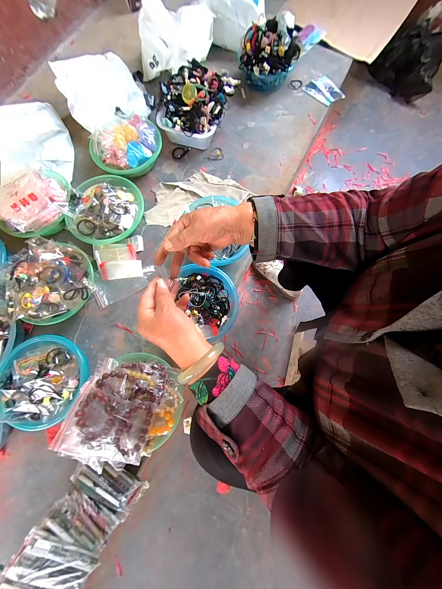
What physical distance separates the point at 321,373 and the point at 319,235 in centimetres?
18.9

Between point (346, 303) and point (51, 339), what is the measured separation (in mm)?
686

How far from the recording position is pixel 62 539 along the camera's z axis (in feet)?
1.379

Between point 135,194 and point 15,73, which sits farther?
point 15,73

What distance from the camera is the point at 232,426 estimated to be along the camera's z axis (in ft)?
0.719

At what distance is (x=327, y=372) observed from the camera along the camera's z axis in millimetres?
230

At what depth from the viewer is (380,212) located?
0.243m

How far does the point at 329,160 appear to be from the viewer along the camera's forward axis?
947 mm

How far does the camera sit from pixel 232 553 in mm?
628

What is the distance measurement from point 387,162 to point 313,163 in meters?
0.379

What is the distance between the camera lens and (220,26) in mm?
788

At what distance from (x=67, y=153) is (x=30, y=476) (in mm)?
1045

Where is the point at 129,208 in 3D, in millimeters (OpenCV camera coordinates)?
(-285, -270, 585)

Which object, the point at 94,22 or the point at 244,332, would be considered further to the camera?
the point at 94,22

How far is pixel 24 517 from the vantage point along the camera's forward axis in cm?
49.2

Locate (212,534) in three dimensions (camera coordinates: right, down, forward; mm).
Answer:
(-29, 809, 628)

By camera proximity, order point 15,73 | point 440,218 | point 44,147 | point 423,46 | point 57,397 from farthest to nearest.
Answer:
point 423,46 > point 15,73 > point 44,147 > point 57,397 > point 440,218

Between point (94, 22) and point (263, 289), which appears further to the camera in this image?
point (94, 22)

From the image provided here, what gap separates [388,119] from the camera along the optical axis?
99.9cm

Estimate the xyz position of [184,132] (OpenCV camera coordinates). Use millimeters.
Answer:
(-127, -564, 651)

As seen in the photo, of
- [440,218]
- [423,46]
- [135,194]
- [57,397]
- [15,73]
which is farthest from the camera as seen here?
[423,46]

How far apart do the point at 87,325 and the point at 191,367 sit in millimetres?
514

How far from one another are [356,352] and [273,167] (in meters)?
0.738
